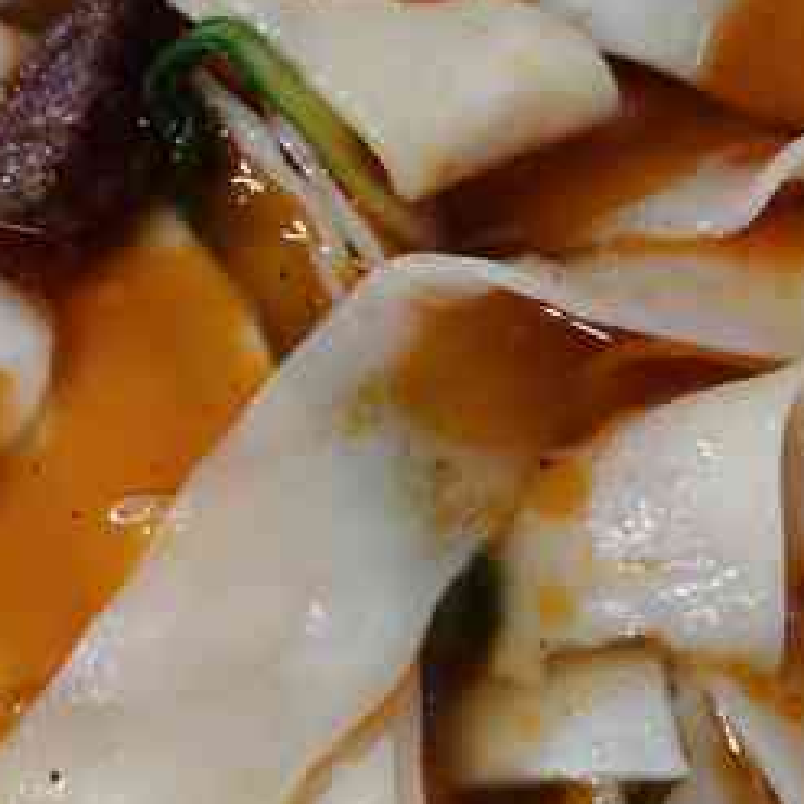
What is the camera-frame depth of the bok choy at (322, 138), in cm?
18.7
